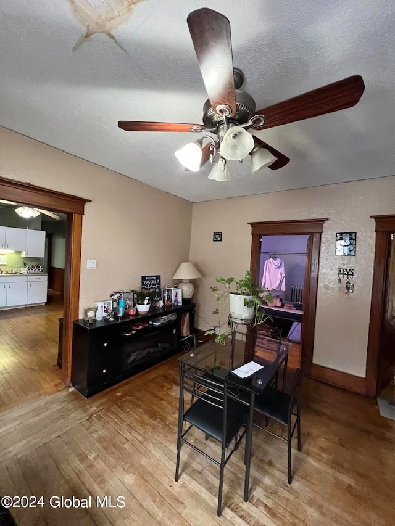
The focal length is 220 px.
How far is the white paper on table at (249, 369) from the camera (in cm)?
168.2
